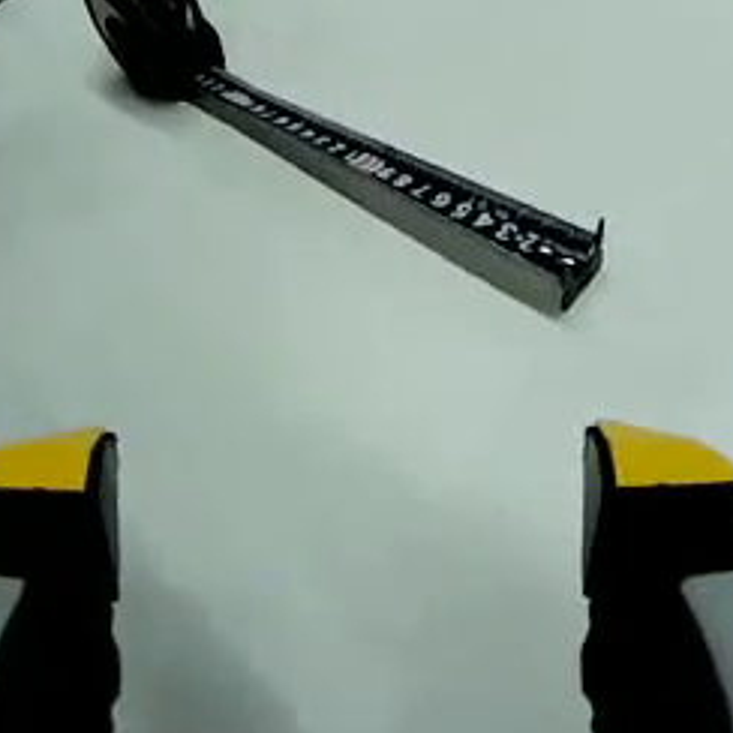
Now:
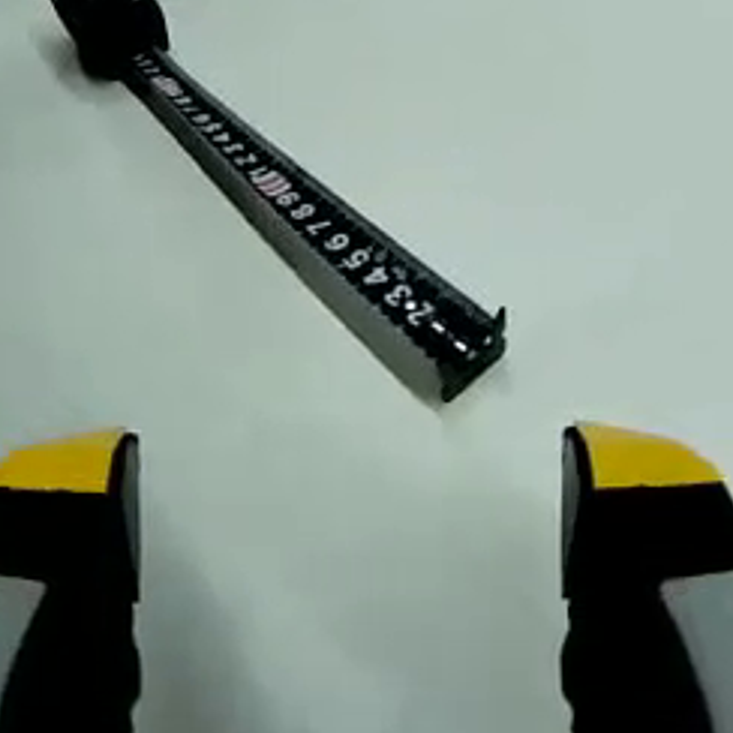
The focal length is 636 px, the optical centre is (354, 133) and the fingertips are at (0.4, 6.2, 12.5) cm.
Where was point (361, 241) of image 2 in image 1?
[463, 196]
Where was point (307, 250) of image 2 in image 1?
[418, 212]
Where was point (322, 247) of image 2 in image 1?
[433, 208]
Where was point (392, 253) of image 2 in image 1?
[491, 200]
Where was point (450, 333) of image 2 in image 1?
[557, 251]
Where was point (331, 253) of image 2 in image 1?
[442, 211]
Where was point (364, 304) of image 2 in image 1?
[481, 243]
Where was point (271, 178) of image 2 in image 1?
[367, 161]
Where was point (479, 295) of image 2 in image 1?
[576, 220]
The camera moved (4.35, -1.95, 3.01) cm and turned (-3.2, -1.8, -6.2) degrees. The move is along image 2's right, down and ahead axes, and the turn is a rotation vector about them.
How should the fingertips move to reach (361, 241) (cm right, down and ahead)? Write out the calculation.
In image 1: (463, 196)
Lens distortion: small
Without the rotation = (463, 196) rotated by (3.2, 1.8, 6.2) degrees = (478, 173)
Disparity in x = 478 - 361 = 117 px
Pixels from centre = 478 - 354 = 124 px
Depth = (focal length * move right - pixels from centre * move ahead) / disparity = (636 * 4.35 - 124 * 3.01) / 117 = (2766.6 - 373.24) / 117 = 2393.36 / 117 = 20.5 cm
Right of the camera = (x - centre x) * depth / focal length = (361 - 354) * 20.5 / 636 = 0.2 cm
Down from the camera = (y - centre y) * depth / focal length = (241 - 133) * 20.5 / 636 = 3.5 cm
From the fingertips = (right, down, depth) - fingertips = (0.2, 3.5, 20.5) - (0.4, 6.2, 12.5) = (-0.2, -2.7, 8.0) cm
Between the fingers? no
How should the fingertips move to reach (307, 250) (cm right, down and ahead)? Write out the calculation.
In image 1: (418, 212)
Lens distortion: small
Without the rotation = (418, 212) rotated by (3.2, 1.8, 6.2) degrees = (431, 184)
Disparity in x = 431 - 307 = 124 px
Pixels from centre = 431 - 354 = 77 px
Depth = (focal length * move right - pixels from centre * move ahead) / disparity = (636 * 4.35 - 77 * 3.01) / 124 = (2766.6 - 231.77) / 124 = 2534.83 / 124 = 20.4 cm
Right of the camera = (x - centre x) * depth / focal length = (307 - 354) * 20.4 / 636 = -1.5 cm
Down from the camera = (y - centre y) * depth / focal length = (250 - 133) * 20.4 / 636 = 3.8 cm
From the fingertips = (right, down, depth) - fingertips = (-1.5, 3.8, 20.4) - (0.4, 6.2, 12.5) = (-1.9, -2.4, 7.9) cm
Between the fingers? no
